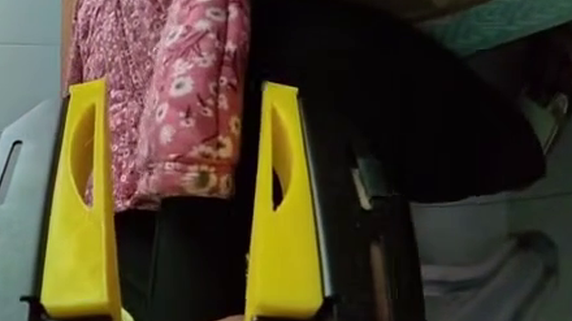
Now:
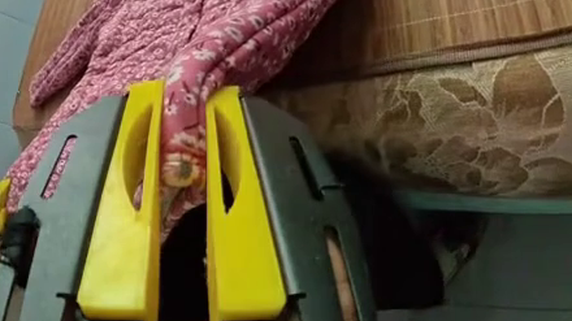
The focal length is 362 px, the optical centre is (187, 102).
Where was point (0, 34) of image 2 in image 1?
[44, 63]
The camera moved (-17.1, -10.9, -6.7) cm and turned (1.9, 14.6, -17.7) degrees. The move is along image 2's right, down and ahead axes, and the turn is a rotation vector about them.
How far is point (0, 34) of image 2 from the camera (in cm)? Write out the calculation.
Same point in image 1: (44, 63)
Lens distortion: too large to triangulate
Depth ≈ 179.4 cm
